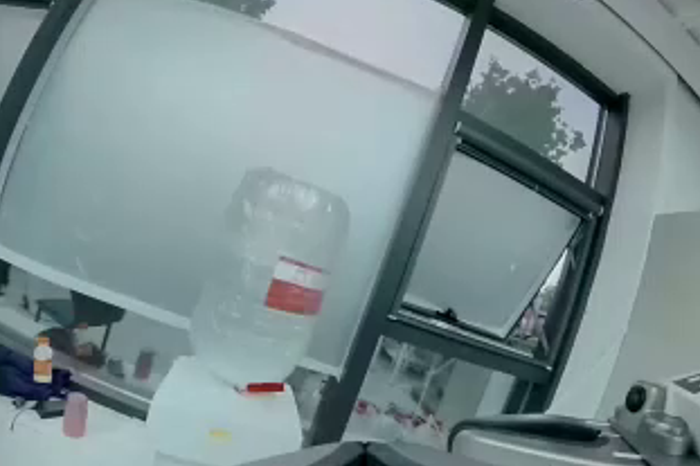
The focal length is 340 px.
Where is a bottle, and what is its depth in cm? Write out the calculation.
Pixel: (253, 320)
Edge pixels: (232, 382), (301, 180)
Size in pixels = √((301 - 232)² + (382 - 180)²) = 213 px
Actual size ≈ 42.5 cm
Distance = focal length × actual size / size in pixels = 340 × 42.5 / 213 = 67.8 cm
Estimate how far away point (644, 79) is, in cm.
135.2
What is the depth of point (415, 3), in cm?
130.0
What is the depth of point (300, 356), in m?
0.714
